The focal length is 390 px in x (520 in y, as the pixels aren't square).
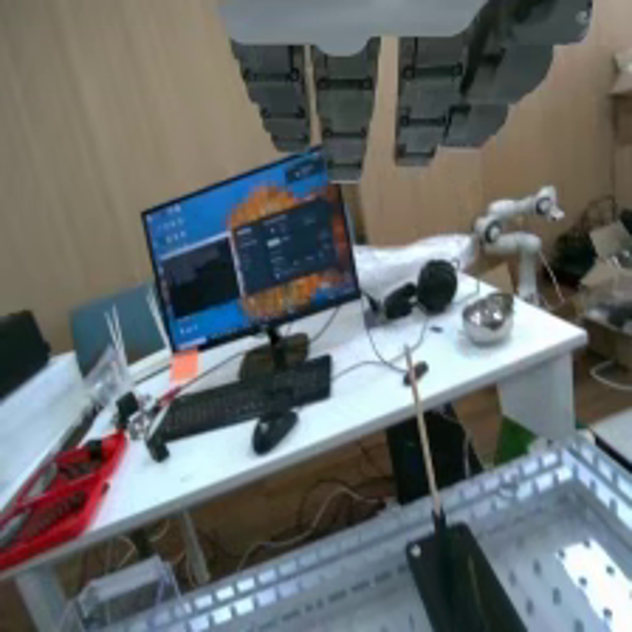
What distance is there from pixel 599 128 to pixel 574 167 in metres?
0.273

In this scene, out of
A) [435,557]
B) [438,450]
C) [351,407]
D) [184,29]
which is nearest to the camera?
[435,557]

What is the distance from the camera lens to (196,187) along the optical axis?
2.682 metres

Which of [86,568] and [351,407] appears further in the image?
[86,568]

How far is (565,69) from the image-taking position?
2.731 m

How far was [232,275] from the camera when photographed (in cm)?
107.0

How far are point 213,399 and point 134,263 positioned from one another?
81.49 inches

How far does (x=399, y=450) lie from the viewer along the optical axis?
3.594 ft

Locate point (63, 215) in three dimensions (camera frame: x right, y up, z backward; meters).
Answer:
(-1.747, 0.508, -2.608)

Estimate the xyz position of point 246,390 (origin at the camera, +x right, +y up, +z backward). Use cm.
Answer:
(-18.4, -14.4, -97.1)

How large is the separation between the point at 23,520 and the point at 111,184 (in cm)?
223.6

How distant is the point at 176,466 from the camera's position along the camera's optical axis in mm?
807

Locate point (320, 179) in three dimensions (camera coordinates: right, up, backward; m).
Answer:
(0.000, 0.273, -1.031)

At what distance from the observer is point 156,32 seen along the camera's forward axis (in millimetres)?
2475

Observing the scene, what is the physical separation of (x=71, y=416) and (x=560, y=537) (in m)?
1.327

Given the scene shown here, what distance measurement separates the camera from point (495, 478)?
0.454 metres

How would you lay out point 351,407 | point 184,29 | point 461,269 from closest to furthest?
point 351,407 → point 461,269 → point 184,29

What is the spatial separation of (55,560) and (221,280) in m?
0.592

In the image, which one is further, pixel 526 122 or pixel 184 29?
pixel 526 122

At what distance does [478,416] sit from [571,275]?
4.546 feet

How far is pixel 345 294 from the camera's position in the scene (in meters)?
1.055

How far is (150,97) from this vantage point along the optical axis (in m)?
2.543

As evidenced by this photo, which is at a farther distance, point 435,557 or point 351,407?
point 351,407
